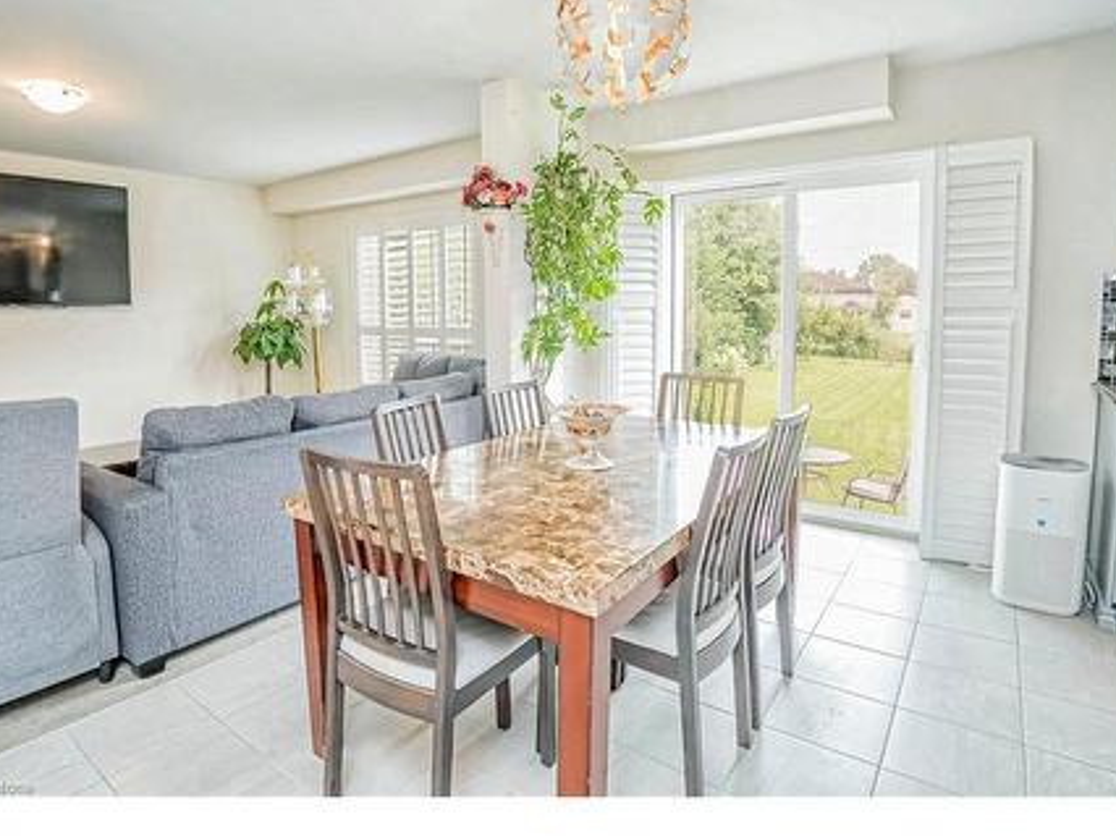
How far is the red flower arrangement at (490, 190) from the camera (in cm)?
307.4
